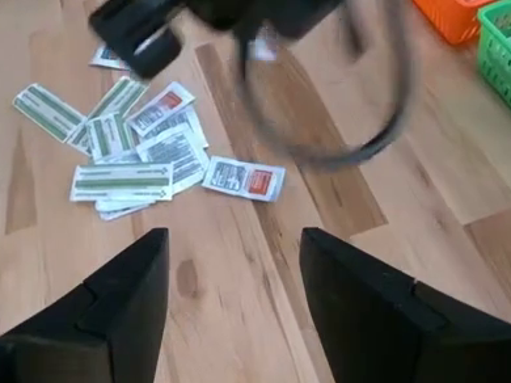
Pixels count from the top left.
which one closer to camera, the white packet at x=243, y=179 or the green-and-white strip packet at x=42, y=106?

The white packet

